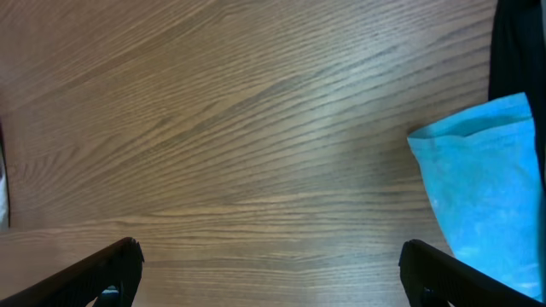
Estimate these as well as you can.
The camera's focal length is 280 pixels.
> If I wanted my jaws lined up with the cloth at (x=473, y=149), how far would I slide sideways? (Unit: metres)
Close to 0.164 m to the right.
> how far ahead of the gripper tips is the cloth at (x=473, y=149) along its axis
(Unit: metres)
Close to 0.133 m.
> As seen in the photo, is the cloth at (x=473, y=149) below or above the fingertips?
In the photo, the cloth at (x=473, y=149) is above the fingertips.
